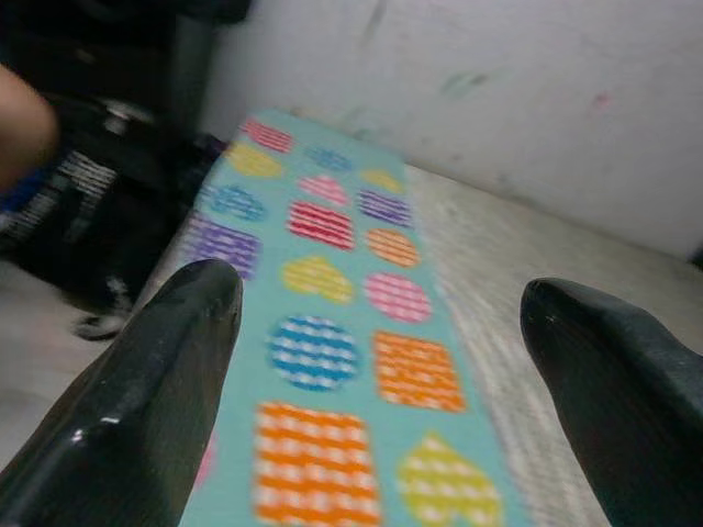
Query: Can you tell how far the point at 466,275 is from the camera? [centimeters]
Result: Approx. 96.5 centimeters
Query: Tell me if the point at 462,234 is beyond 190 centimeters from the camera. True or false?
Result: False
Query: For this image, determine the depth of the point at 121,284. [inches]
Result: Approx. 39.6 inches
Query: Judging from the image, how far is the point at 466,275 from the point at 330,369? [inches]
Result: Approx. 18.4 inches
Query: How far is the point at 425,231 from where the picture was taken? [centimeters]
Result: Approx. 106.6 centimeters
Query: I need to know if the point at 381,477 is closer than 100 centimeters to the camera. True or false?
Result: True
